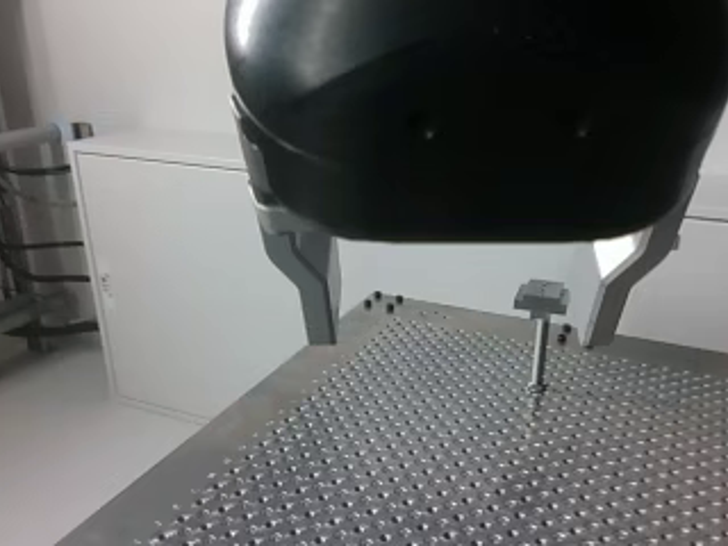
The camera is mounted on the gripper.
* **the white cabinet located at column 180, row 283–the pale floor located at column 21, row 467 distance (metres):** 0.59
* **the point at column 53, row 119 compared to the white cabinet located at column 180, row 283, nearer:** white cabinet located at column 180, row 283
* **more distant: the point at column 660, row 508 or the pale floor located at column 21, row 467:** pale floor located at column 21, row 467
